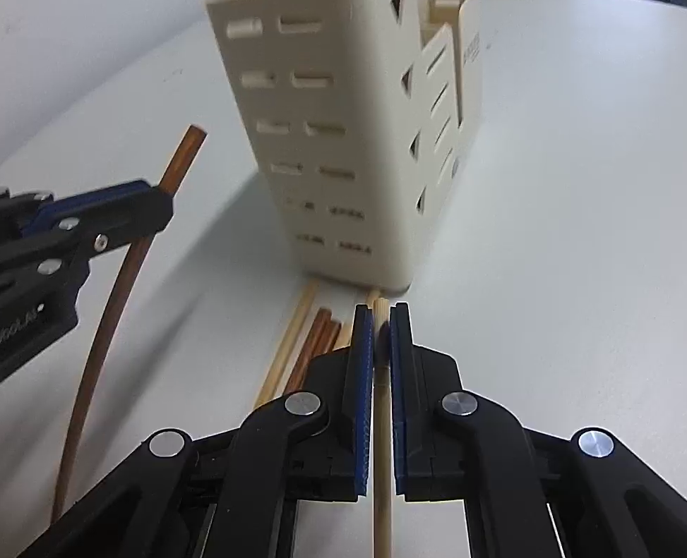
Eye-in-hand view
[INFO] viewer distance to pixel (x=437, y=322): 20 centimeters
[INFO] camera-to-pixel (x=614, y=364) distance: 17 centimeters
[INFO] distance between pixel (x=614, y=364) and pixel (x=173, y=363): 22 centimeters
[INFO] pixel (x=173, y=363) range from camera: 21 centimeters
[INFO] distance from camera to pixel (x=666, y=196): 22 centimeters
